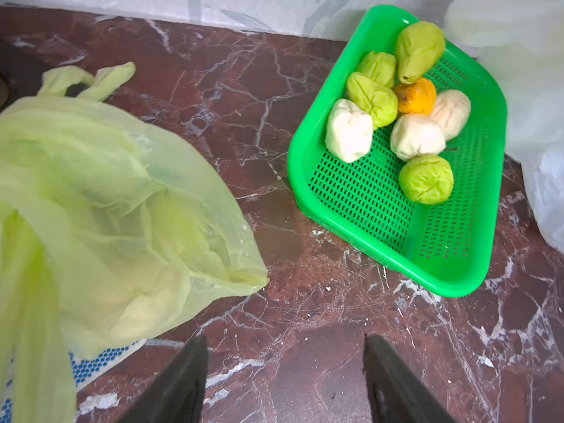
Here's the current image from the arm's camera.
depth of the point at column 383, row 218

0.382 m

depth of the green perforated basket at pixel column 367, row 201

0.383 m

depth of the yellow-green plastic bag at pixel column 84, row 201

0.148 m

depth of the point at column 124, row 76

0.217 m

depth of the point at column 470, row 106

0.413 m

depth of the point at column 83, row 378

0.243 m

